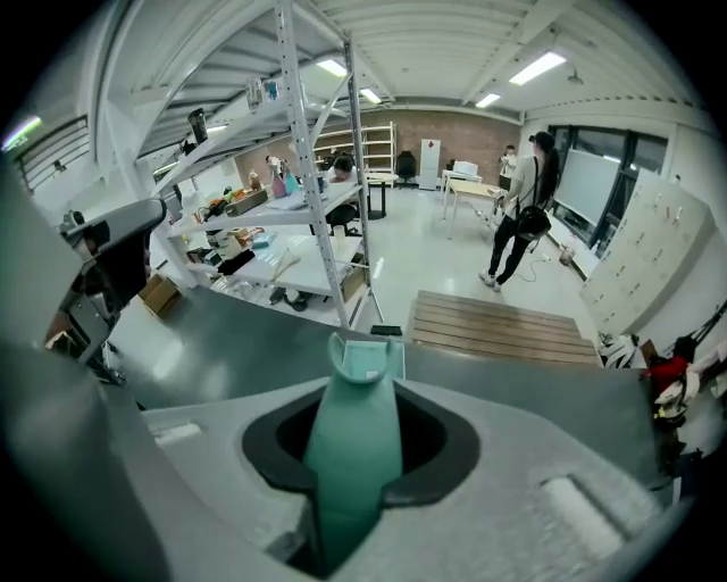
Estimate the distance from the camera to the surface at (308, 237).
139 cm or so.
Estimate the distance from the camera to the surface at (376, 168).
458 cm or so.
Estimate the distance from the camera to the surface at (468, 229).
268 cm or so.
Estimate the distance from the camera to the surface at (367, 301).
164 cm or so.
Estimate the distance from the camera to the surface at (383, 135).
390 cm or so.
Estimate the distance from the camera to the surface at (470, 276).
179 cm or so.
What is the depth value of the surface at (298, 230)?
It's about 277 cm away.
how far away is the surface at (470, 276) from the surface at (468, 229)
approx 143 cm
